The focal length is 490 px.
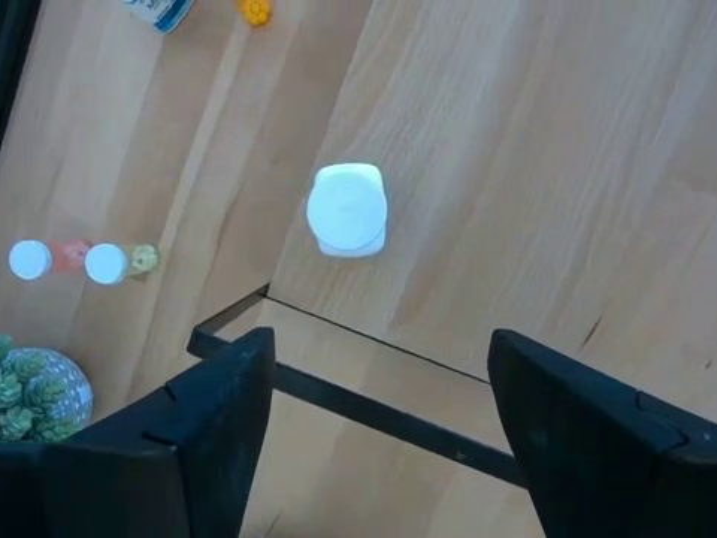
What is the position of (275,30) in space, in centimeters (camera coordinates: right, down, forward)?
(-6.2, -17.7, 35.7)

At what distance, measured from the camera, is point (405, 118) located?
12.45 inches

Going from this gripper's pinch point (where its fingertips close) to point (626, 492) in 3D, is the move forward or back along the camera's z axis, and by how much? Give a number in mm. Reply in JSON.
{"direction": "back", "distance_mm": 47}

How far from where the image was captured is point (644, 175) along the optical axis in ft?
1.17

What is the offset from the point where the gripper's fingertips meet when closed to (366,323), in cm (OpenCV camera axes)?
(0.0, 1.7, 22.1)

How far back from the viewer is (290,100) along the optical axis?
14.23 inches

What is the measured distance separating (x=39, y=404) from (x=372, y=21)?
33.0 centimetres

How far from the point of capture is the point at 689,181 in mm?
356

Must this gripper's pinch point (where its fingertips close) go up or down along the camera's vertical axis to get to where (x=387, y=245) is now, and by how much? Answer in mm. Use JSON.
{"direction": "up", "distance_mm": 36}

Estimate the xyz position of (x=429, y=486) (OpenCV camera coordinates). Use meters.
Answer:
(0.057, 0.175, 0.389)

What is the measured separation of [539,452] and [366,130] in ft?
0.87

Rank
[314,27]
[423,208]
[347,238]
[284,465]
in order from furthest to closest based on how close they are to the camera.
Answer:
[284,465]
[314,27]
[423,208]
[347,238]

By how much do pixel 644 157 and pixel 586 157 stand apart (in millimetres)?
73

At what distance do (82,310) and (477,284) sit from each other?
1.022ft

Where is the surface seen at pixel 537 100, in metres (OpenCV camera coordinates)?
(0.113, -0.107, 0.313)

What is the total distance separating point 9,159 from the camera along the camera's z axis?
1.227ft

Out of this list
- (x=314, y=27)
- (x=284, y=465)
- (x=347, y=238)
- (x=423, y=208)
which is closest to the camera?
(x=347, y=238)

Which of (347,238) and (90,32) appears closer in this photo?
(347,238)

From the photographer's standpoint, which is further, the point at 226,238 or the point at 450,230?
the point at 226,238

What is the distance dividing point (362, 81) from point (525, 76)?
0.339 ft

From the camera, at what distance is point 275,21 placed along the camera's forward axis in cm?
35.6

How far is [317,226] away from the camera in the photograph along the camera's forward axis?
241 millimetres

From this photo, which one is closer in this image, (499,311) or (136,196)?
(499,311)

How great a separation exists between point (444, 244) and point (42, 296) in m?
0.33

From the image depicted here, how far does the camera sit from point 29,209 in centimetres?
37.8

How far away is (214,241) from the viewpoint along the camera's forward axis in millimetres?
375

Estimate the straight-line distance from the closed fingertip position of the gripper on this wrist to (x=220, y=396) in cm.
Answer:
4.5
